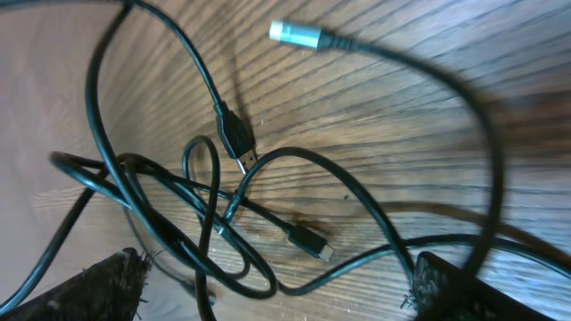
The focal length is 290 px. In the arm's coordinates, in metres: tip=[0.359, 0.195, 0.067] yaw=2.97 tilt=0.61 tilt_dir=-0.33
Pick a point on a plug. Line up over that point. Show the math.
Plug: at (306, 239)
Going straight down, the gripper lands at: (362, 189)
Error right in the picture ≈ -0.030 m
Error up in the picture ≈ -0.040 m
Picture right, in the arm's axes = (cos(yaw), sin(yaw)) = (cos(2.97), sin(2.97)) = (-0.985, 0.171)
Picture up, in the arm's axes = (-sin(yaw), cos(yaw)) = (-0.171, -0.985)
Move = error right × picture right + error up × picture up = -0.030 × (-0.985, 0.171) + (-0.040) × (-0.171, -0.985) = (0.036, 0.034) m
Target = tip + move = (0.359, 0.195) + (0.036, 0.034) = (0.395, 0.229) m
Distance to move = √(0.036² + 0.034²) = 0.050 m
Already lined up (within 0.02 m)? 0.050 ≥ 0.02, so no
